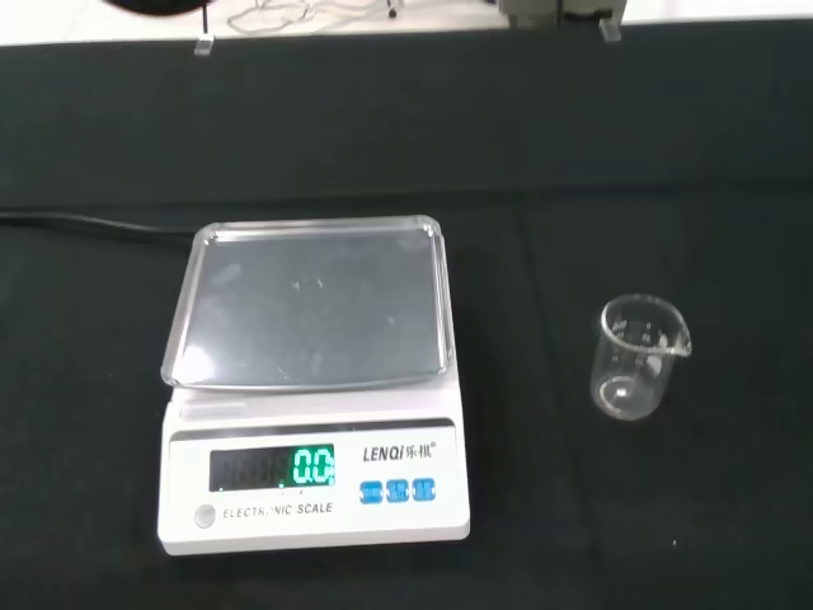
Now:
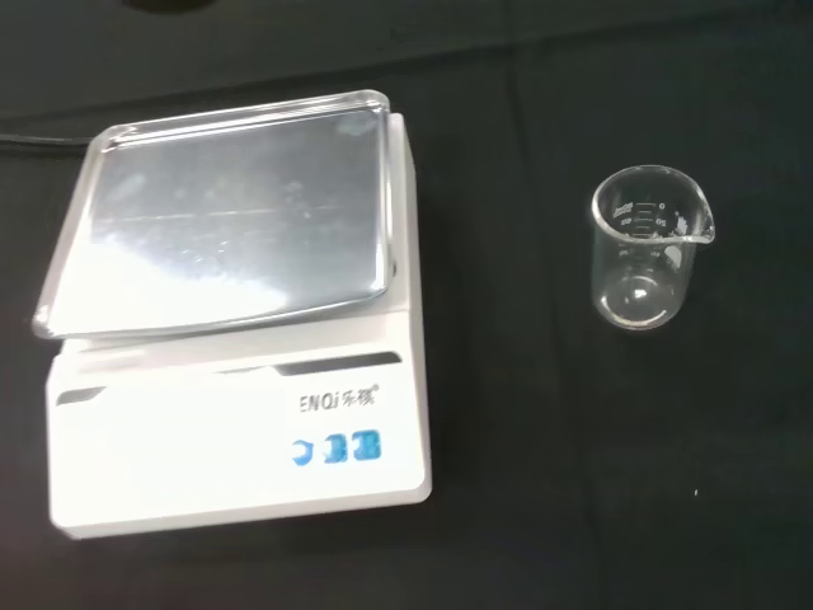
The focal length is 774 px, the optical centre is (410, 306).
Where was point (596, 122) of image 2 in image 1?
[587, 258]
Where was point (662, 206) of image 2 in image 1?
[648, 326]
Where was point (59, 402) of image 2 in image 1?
[171, 439]
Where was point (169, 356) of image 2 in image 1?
[266, 409]
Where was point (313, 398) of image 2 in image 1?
[382, 449]
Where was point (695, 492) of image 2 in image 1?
[674, 542]
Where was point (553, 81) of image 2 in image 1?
[552, 223]
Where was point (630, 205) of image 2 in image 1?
[625, 322]
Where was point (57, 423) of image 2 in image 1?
[169, 457]
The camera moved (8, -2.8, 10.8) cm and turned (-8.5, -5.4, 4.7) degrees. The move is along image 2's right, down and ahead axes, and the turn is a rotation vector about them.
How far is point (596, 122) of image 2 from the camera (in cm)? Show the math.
In image 1: (587, 258)
Lens distortion: small
Corrected for the turn = (587, 258) rotated by (8.5, 5.4, -4.7) degrees = (661, 120)
Parallax in x = 661 − 596 = 65 px
Pixels from centre = 661 − 410 = 251 px
Depth = (focal length × move right − pixels from centre × move ahead) / parallax = (774 × 8 − 251 × 10.8) / 65 = (6192 − 2710.8) / 65 = 3481.2 / 65 = 53.6 cm
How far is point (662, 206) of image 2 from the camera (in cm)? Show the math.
In image 1: (648, 326)
Lens distortion: small
Corrected for the turn = (648, 326) rotated by (8.5, 5.4, -4.7) degrees = (729, 186)
Parallax in x = 729 − 662 = 67 px
Pixels from centre = 729 − 410 = 319 px
Depth = (focal length × move right − pixels from centre × move ahead) / parallax = (774 × 8 − 319 × 10.8) / 67 = (6192 − 3445.2) / 67 = 2746.8 / 67 = 41.0 cm
